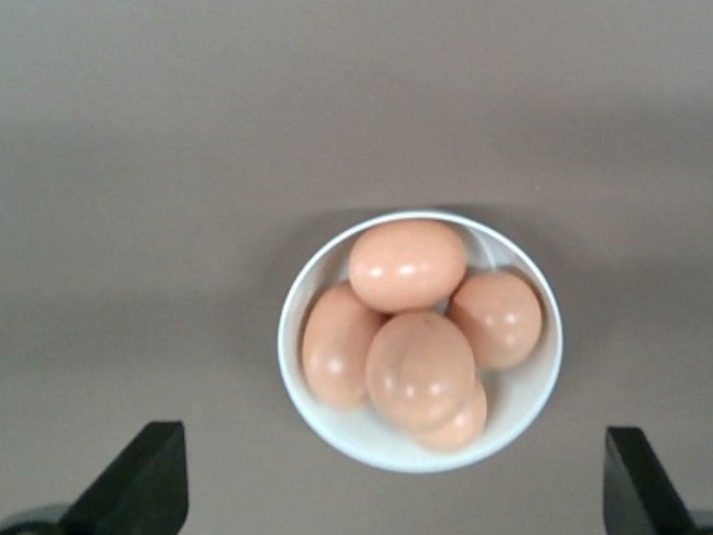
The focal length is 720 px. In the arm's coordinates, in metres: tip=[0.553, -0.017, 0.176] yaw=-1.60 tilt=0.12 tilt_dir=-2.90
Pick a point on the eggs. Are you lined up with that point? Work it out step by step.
Eggs: at (419, 362)
Spot straight below the gripper: (407, 259)
Offset right in the image ≈ 0.003 m
Offset up in the image ≈ -0.029 m
Image right, in the arm's axes = (cos(yaw), sin(yaw)) = (cos(-1.60), sin(-1.60)) = (-0.029, -1.000)
Image up, in the arm's axes = (-sin(yaw), cos(yaw)) = (1.000, -0.029)
Move = offset right × image right + offset up × image up = 0.003 × (-0.029, -1.000) + (-0.029) × (1.000, -0.029) = (-0.029, -0.002) m
Goal = tip + move = (0.553, -0.017) + (-0.029, -0.002) = (0.524, -0.019) m
Length of the move = √((-0.029)² + (-0.002)²) = 0.029 m
Lined up (within 0.02 m)? 0.029 ≥ 0.02, so no
